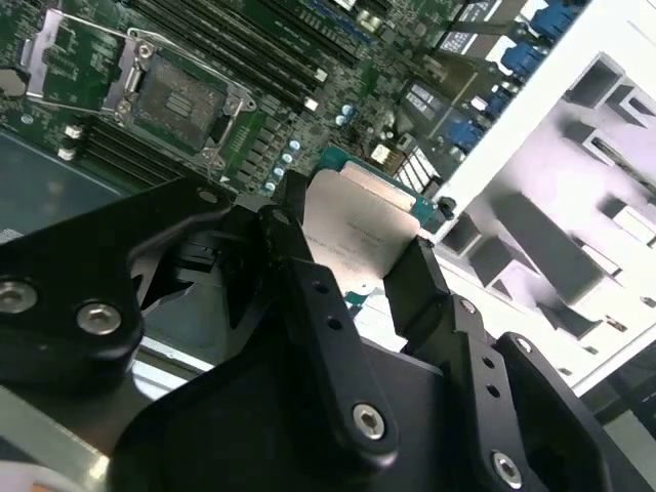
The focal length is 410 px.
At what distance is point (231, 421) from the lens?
0.198 ft

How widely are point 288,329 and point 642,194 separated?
0.415 metres

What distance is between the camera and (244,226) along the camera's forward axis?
110 mm

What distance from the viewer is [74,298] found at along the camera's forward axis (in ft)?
0.203

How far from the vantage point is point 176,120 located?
1.044 feet

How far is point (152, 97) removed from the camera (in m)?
0.310

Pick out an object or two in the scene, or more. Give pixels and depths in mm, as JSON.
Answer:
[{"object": "open black socket", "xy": [180, 96], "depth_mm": 310}, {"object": "cpu", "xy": [359, 231], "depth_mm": 144}]

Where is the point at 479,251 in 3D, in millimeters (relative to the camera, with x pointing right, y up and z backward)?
(149, -7, -395)

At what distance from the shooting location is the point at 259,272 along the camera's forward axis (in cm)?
10.1

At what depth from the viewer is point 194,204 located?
0.099m

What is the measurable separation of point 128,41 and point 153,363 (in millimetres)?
223

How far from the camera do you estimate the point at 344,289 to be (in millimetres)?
155

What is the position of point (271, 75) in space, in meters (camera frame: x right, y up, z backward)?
(-0.042, 0.127, -0.304)

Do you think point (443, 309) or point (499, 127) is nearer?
point (443, 309)

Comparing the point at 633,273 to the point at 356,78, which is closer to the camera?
the point at 356,78

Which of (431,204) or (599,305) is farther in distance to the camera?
(599,305)

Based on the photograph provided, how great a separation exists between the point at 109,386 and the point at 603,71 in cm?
36.3

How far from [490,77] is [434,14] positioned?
11.4 centimetres
